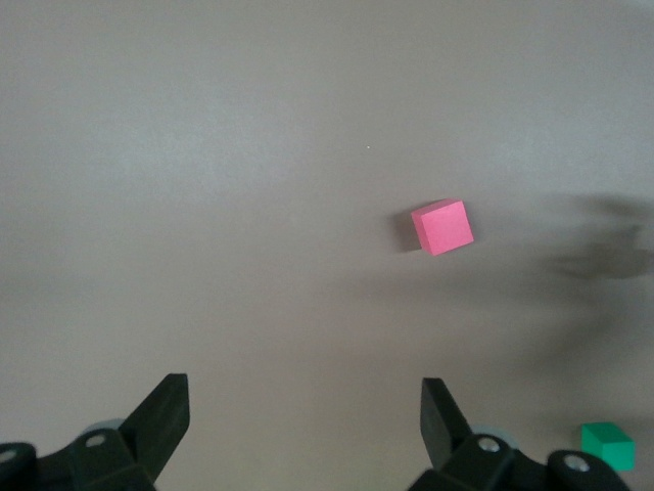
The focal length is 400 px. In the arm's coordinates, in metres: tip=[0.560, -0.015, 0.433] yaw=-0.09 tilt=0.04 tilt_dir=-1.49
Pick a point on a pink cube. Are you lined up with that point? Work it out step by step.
Pink cube: at (441, 224)
Going straight down, the gripper lands at: (321, 254)
Gap right in the picture ≈ 0.165 m
Gap up in the picture ≈ 0.046 m
Picture right, in the arm's axes = (cos(yaw), sin(yaw)) = (cos(-0.09), sin(-0.09)) = (0.996, -0.090)
Picture up, in the arm's axes = (-sin(yaw), cos(yaw)) = (0.090, 0.996)
Move = gap right * picture right + gap up * picture up = 0.165 * (0.996, -0.090) + 0.046 * (0.090, 0.996) = (0.168, 0.031) m
Target = tip + move = (0.560, -0.015) + (0.168, 0.031) = (0.728, 0.016) m
Length of the move = sqrt(0.168^2 + 0.031^2) = 0.171 m
Lined up (within 0.02 m)? 0.171 >= 0.02, so no
